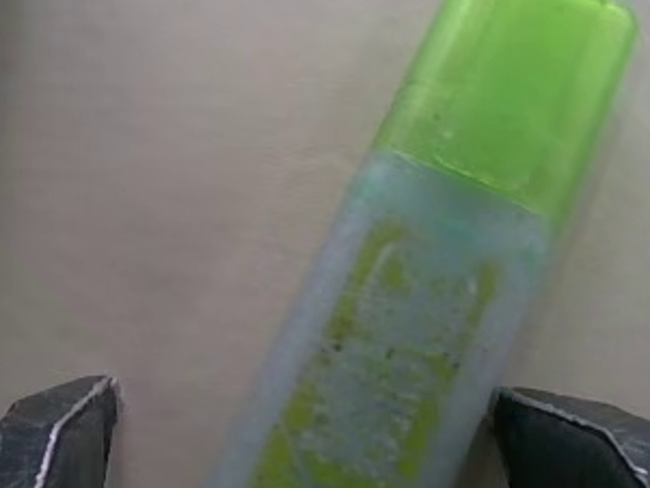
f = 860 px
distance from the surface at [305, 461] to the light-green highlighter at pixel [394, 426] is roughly 1cm
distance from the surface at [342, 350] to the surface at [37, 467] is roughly 4cm
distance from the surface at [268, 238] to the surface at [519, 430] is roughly 4cm
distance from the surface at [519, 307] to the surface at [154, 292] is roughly 5cm
